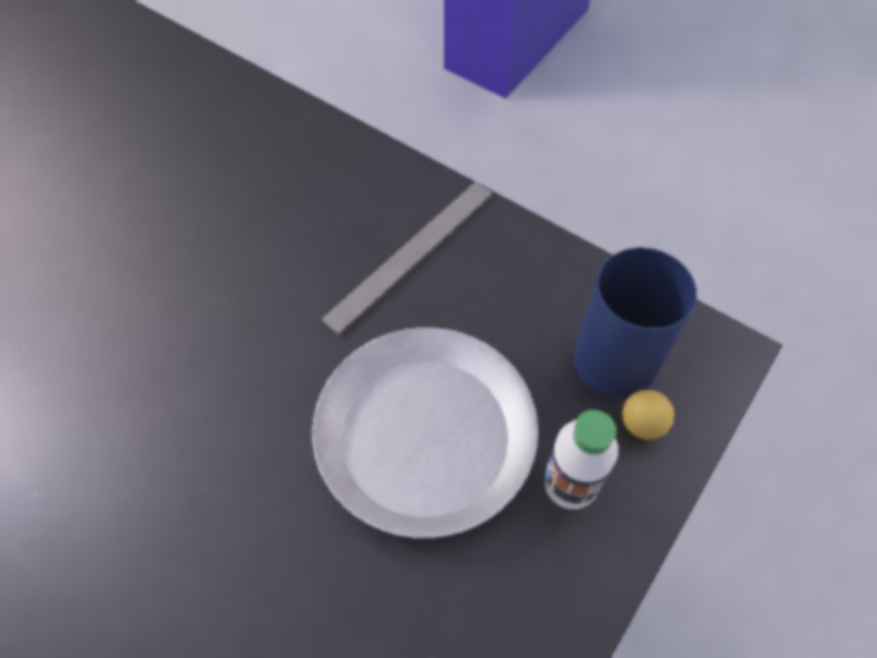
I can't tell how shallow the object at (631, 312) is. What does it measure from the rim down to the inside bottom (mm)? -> 122 mm.
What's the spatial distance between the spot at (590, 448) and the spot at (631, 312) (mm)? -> 203 mm.
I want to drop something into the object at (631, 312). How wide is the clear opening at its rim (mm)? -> 77 mm.
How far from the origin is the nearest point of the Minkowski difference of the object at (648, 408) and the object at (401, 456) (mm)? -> 77 mm.
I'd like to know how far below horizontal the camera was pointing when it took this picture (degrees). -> 60 degrees.
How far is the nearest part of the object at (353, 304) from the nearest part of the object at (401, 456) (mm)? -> 41 mm.
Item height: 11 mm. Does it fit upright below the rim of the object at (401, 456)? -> Yes.
